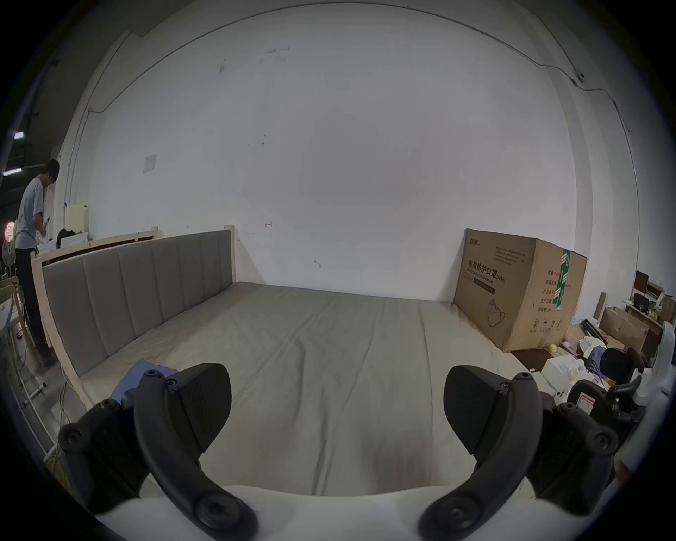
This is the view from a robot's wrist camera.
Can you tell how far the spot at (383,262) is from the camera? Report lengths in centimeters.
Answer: The estimated depth of the spot at (383,262) from the camera is 120.3cm.
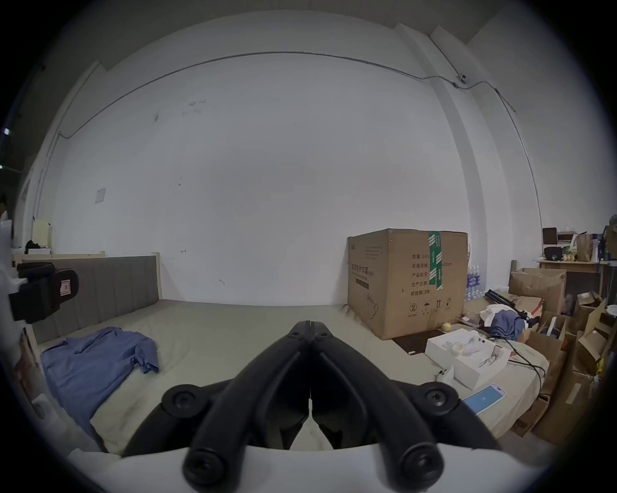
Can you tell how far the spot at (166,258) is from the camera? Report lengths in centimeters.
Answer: The estimated depth of the spot at (166,258) from the camera is 119.4cm.
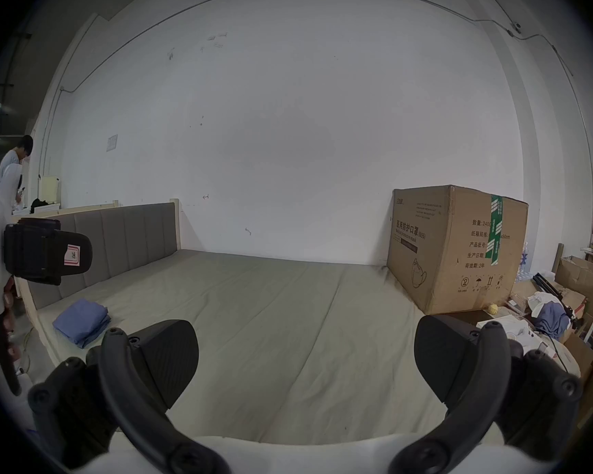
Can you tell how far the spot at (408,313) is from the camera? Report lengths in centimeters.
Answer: The estimated depth of the spot at (408,313) from the camera is 62.8cm.
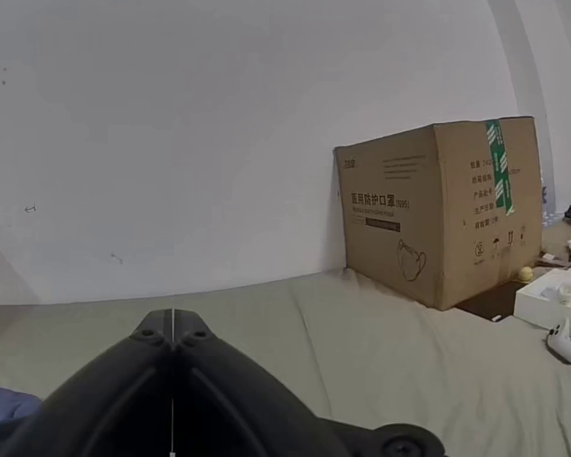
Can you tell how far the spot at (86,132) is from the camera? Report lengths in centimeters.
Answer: The estimated depth of the spot at (86,132) from the camera is 107.2cm.
